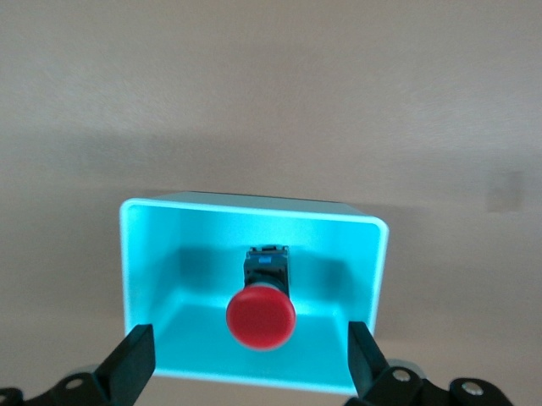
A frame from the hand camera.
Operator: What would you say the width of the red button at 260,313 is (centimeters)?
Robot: approximately 3.8 centimeters
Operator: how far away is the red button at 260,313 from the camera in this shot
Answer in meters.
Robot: approximately 0.178 meters
